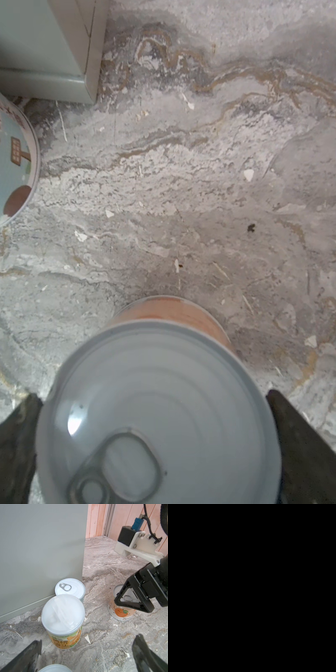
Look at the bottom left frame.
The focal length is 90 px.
The arm's lateral step to align the jaws with the peach can at pixel <63, 613> is 3.7 centimeters to the left.
Laterally, the orange can at pixel <121, 612> lies away from the gripper tips by 9.3 centimeters to the right.
In camera coordinates, the peach can at pixel <63, 613> has a depth of 16.3 centimeters.
The approach-axis offset between the TCP and the orange can at pixel <121, 612> is 12.8 centimeters.
